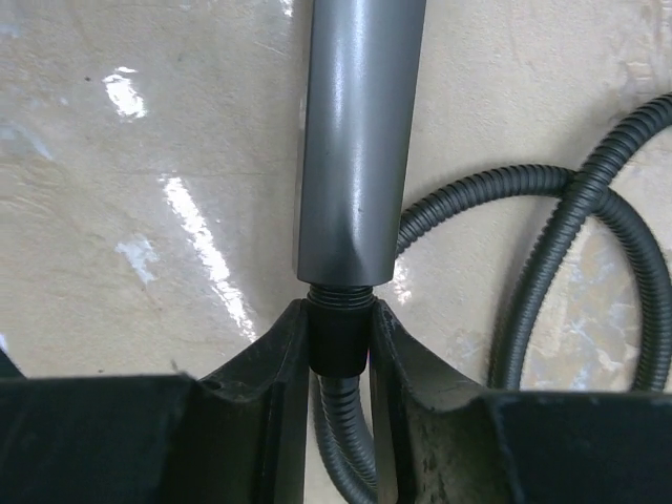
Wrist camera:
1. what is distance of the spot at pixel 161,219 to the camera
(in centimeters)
16.6
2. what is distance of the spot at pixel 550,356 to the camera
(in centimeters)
22.3
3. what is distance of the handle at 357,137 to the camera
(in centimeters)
11.3
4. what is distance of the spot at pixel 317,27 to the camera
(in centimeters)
11.2
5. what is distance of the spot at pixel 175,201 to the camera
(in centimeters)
16.5
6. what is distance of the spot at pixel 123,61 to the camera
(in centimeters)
14.7
